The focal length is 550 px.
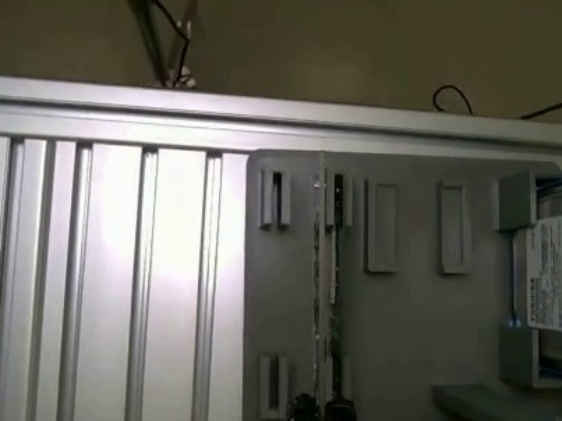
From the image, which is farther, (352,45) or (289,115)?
(352,45)

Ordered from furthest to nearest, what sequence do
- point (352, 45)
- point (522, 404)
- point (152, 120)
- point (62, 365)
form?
point (352, 45)
point (152, 120)
point (62, 365)
point (522, 404)

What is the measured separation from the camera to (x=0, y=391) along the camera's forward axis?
1.006ft

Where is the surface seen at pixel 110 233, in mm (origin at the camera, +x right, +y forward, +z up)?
(-103, 330, -14)

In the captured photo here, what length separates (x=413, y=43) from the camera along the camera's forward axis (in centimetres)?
129.6

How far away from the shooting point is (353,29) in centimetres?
128.3

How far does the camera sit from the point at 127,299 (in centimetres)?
32.5

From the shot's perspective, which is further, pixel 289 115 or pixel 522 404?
pixel 289 115

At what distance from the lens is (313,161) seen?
0.341 metres

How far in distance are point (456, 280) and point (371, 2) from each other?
109.9 cm

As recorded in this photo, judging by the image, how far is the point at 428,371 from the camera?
0.328 metres

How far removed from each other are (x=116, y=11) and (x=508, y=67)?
0.904 metres

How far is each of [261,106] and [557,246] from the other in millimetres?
190

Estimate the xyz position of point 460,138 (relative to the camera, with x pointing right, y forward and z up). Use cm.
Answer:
(11.9, 36.8, 4.7)

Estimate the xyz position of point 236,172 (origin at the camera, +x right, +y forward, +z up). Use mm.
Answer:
(-28, 343, 23)

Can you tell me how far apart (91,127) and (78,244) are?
7.1cm

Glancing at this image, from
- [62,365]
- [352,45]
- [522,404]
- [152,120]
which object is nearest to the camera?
[522,404]

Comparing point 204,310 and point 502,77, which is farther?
point 502,77

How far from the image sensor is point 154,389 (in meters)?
0.319

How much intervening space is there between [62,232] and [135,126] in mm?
78

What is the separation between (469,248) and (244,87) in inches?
37.63

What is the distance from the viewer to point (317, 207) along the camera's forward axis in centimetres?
33.2

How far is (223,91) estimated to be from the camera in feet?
3.997
